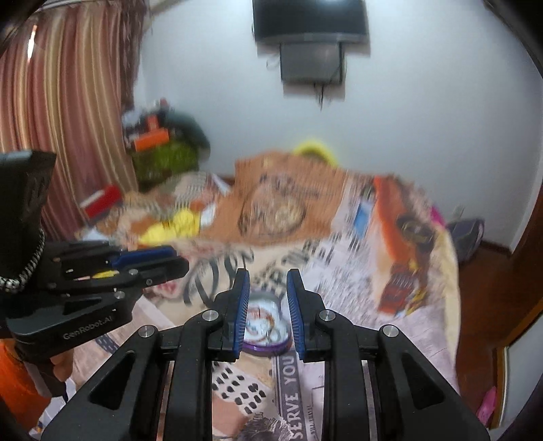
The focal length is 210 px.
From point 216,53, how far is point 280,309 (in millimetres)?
1741

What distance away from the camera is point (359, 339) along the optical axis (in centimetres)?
6.6

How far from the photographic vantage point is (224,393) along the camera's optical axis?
7.33 inches

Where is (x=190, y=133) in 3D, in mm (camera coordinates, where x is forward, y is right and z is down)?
(1502, -594, -730)

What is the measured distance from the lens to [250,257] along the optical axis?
0.43 m

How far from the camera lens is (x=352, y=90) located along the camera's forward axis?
3.378 ft

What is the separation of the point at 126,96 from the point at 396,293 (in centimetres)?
238.1

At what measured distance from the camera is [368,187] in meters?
0.71

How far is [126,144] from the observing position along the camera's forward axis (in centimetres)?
142.4

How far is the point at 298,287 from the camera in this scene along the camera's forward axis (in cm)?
10.1

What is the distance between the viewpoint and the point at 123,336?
0.24 m

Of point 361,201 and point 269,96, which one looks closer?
point 361,201

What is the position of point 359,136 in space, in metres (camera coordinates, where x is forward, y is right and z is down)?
(1.184, 0.618, -0.575)

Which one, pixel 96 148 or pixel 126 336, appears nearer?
pixel 126 336

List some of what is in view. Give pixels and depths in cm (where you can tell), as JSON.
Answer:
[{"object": "dark wall-mounted screen", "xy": [311, 20]}, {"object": "round purple-rimmed dish", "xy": [267, 325], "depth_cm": 26.5}]

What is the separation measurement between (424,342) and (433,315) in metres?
0.07

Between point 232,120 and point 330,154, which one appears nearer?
point 330,154

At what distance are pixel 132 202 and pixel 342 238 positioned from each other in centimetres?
99.9
